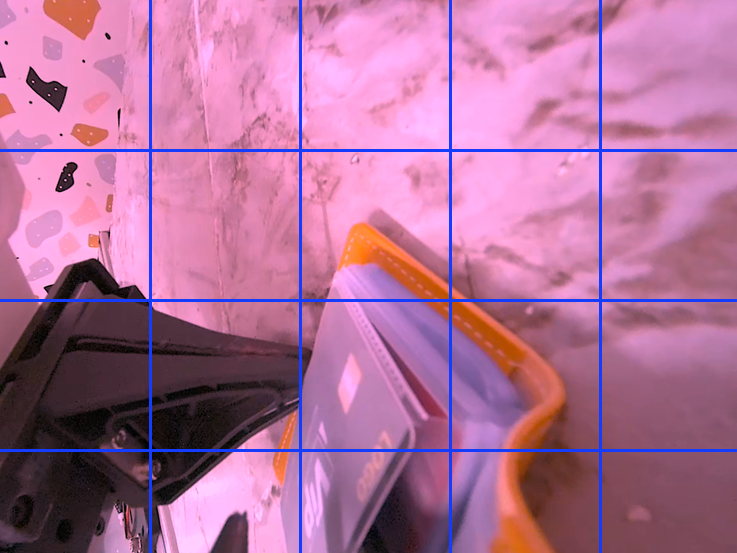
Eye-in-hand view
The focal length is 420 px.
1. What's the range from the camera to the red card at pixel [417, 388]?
8.2 centimetres.
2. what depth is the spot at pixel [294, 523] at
11.4 centimetres.
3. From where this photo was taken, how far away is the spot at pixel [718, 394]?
7.0 centimetres.
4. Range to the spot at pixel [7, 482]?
9.3 centimetres.
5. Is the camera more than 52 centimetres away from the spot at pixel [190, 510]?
No.
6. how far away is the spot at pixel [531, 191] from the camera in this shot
9.2 centimetres.
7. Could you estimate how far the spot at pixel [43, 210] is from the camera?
49.5 centimetres.
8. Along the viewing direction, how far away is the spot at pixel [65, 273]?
14.8 centimetres.
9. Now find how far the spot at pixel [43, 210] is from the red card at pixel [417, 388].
61.1 centimetres.
